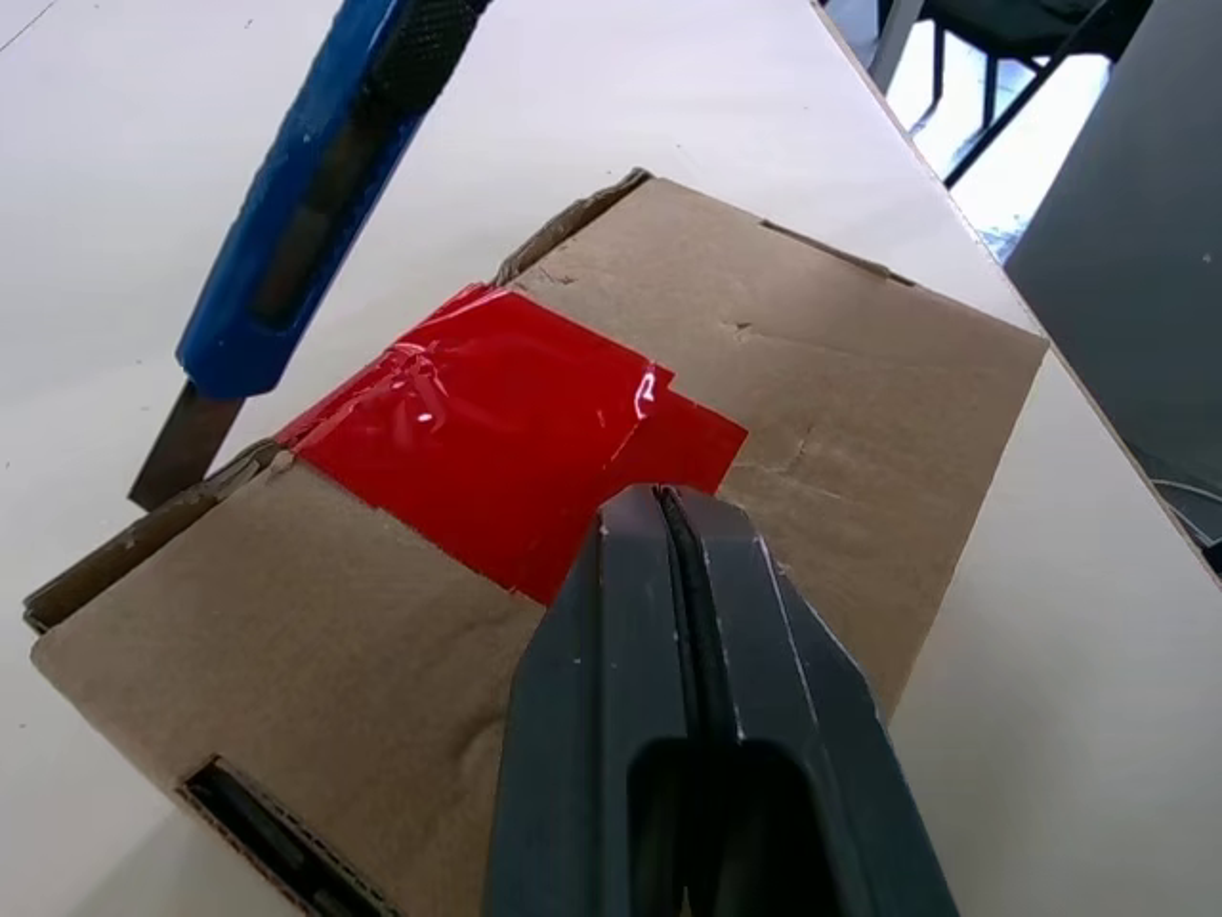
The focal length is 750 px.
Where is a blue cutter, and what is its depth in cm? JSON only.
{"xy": [388, 56], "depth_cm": 8.7}
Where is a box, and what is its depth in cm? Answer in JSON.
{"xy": [277, 650], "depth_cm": 9.0}
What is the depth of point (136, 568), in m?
0.094
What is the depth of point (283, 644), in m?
0.091
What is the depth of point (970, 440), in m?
0.122
